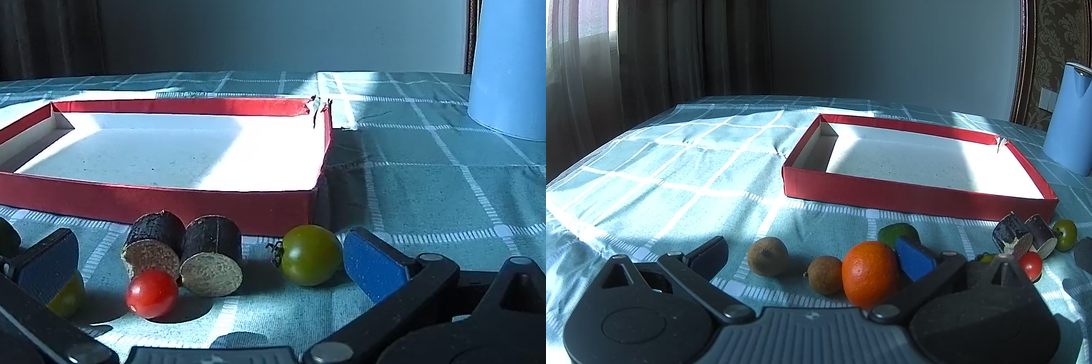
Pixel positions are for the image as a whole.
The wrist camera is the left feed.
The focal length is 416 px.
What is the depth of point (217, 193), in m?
0.252
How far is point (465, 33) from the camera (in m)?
0.869
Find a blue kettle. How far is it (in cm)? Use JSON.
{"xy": [522, 36], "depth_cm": 35.5}
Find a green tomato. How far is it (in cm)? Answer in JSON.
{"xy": [311, 253], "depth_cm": 20.6}
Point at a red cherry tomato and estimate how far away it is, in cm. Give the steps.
Location: (153, 292)
Edge pixels: (131, 280), (173, 307)
Apparent span = sqrt((173 - 131)^2 + (307 - 280)^2) = 50 px
Actual span ≈ 2.5 cm
Depth = focal length * actual span / apparent span = 416 * 2.5 / 50 = 20.8 cm
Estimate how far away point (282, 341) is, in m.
0.175
